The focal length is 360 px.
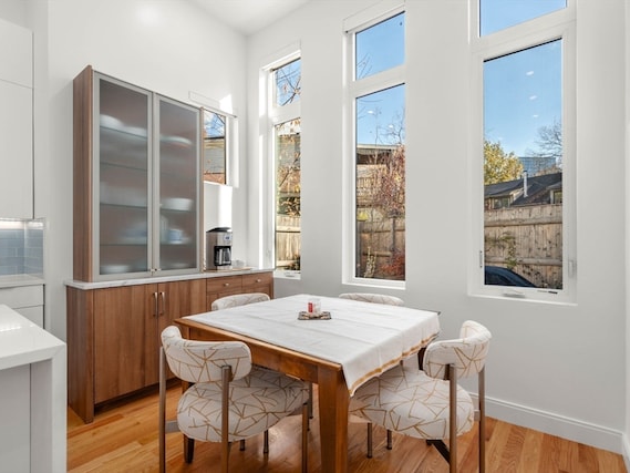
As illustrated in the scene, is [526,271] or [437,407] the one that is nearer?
[437,407]

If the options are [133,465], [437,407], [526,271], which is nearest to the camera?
[437,407]

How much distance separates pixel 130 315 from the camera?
8.79 ft

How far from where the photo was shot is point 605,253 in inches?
81.4

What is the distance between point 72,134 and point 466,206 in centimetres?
303

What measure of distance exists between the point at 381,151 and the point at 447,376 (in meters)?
2.19

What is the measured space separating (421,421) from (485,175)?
1.81m

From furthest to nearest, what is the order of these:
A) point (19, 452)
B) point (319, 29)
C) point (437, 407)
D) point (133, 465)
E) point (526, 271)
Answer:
1. point (319, 29)
2. point (526, 271)
3. point (133, 465)
4. point (437, 407)
5. point (19, 452)

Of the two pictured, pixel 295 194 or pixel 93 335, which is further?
pixel 295 194

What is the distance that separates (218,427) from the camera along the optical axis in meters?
1.46

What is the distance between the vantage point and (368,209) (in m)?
3.28

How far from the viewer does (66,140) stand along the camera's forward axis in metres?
2.80

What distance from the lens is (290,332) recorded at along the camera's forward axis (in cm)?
168

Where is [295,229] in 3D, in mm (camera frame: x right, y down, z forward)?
(-210, -70, 3838)

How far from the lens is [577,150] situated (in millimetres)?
2158

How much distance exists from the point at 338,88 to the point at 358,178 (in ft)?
2.80

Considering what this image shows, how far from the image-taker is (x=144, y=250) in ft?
9.61

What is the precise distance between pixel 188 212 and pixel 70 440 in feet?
5.98

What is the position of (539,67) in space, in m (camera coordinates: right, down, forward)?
(1.50, -1.13, 2.38)

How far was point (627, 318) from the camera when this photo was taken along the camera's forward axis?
6.49 ft

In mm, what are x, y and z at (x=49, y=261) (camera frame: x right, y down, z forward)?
(-1953, 187, 2691)

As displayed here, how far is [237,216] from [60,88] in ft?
6.26
